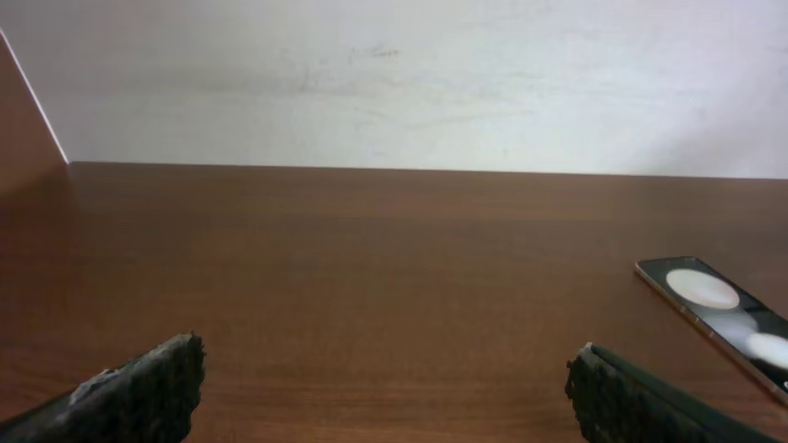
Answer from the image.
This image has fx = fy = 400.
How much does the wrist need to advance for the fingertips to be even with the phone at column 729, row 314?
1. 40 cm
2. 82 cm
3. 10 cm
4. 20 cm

4

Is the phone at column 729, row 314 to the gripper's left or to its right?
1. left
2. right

2

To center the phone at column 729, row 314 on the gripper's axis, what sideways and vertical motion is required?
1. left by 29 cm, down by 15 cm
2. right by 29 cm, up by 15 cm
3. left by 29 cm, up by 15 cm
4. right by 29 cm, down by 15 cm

4

